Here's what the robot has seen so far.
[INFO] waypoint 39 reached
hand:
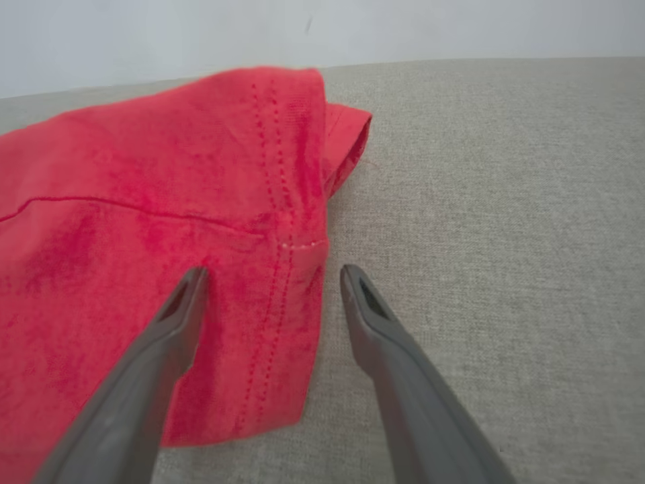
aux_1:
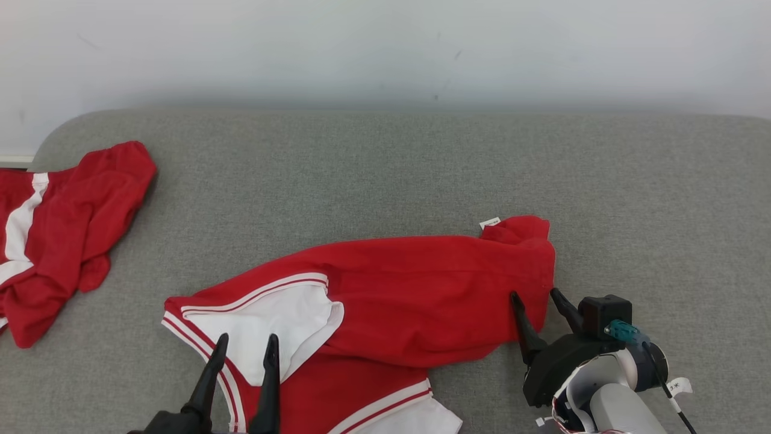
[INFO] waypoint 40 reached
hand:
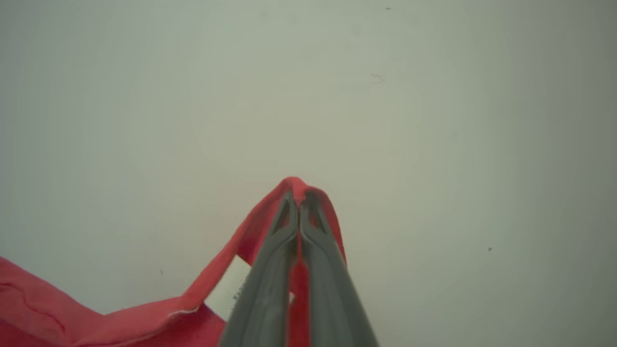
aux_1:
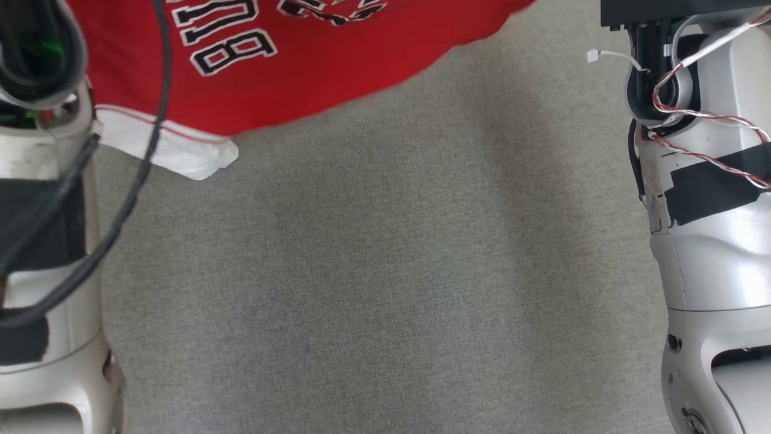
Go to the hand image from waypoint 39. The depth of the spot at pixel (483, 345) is 0.123 m.
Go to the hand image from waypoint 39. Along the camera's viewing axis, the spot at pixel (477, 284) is 0.139 m out.
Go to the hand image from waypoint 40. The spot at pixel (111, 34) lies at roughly 0.479 m from the camera.
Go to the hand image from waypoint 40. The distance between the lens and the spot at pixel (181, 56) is 0.477 m.
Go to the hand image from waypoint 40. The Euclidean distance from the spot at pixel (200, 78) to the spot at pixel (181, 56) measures 0.066 m.
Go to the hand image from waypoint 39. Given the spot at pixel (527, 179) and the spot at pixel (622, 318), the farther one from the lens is the spot at pixel (527, 179).
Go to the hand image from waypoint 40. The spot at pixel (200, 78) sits 0.473 m from the camera.
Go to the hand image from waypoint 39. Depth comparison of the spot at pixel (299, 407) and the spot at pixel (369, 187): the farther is the spot at pixel (369, 187).
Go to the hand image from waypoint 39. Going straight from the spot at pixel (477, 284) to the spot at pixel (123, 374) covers 0.130 m.
